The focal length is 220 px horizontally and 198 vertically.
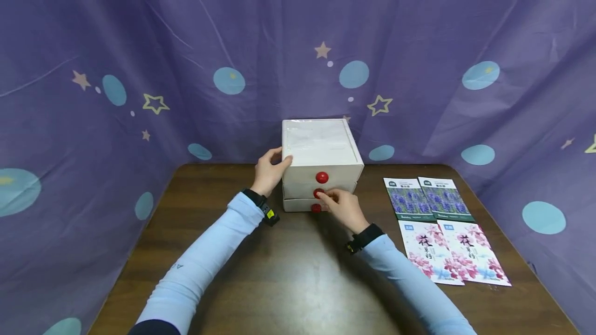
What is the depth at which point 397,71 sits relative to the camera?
1.708 ft

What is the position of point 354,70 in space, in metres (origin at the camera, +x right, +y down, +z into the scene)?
(0.147, -0.258, 0.523)

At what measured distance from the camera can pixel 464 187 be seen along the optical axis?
28.38 inches

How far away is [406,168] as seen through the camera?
790mm

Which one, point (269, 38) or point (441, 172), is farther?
point (441, 172)

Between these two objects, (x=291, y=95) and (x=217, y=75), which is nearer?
(x=217, y=75)

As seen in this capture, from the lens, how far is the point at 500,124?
1.999 feet

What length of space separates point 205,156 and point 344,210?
0.531m

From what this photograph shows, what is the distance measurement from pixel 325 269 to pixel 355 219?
0.183 metres

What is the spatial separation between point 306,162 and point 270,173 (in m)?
0.090

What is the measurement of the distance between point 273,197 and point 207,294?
1.025 ft

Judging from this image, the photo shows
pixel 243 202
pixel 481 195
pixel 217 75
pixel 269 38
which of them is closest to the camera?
pixel 243 202

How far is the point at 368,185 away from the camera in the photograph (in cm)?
73.0

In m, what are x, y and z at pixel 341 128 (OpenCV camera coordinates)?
(0.129, -0.117, 0.591)

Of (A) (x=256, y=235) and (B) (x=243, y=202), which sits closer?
(B) (x=243, y=202)

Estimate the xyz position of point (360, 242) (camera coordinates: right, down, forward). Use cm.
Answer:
(13.5, 16.9, 44.3)

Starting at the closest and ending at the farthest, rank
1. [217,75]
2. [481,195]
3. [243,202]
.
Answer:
[243,202] < [217,75] < [481,195]

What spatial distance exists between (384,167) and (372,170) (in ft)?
0.163

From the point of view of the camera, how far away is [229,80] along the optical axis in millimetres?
522

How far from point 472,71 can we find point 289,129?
475 mm

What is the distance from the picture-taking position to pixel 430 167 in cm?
79.3

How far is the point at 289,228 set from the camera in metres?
0.609

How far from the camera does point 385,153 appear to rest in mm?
735
